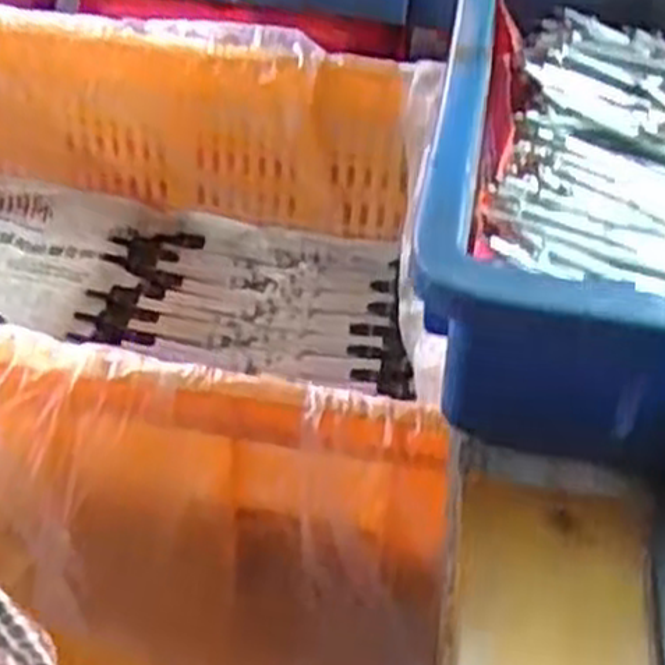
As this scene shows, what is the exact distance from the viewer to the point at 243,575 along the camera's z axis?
61.9cm

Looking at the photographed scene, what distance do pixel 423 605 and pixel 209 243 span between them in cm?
37.5

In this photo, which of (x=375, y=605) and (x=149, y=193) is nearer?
(x=375, y=605)

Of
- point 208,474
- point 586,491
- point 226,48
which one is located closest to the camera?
point 586,491

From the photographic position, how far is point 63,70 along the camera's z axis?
787 millimetres

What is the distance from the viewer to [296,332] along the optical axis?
0.802 meters

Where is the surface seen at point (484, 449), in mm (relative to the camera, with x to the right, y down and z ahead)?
(49, 37, 349)

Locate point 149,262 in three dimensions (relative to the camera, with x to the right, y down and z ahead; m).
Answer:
(-0.144, -0.055, 0.844)

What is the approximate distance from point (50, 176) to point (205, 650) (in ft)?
1.298

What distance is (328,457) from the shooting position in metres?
0.542

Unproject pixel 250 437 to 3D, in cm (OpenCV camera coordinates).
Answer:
(-4.1, 5.2, 53.9)

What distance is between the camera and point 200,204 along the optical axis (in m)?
0.843

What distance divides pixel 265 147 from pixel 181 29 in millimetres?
104

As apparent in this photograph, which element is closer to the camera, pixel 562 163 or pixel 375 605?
pixel 562 163

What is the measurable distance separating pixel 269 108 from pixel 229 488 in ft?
1.039

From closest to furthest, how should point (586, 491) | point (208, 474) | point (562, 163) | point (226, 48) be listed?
point (586, 491)
point (562, 163)
point (208, 474)
point (226, 48)

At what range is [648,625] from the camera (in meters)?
0.303

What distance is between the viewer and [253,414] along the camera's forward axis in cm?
52.9

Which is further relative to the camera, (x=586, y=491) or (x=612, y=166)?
(x=612, y=166)

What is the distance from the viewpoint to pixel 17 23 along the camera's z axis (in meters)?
0.768

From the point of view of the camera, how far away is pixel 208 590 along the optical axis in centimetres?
63.2

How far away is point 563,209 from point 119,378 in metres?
0.230

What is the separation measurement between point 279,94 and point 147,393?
317mm
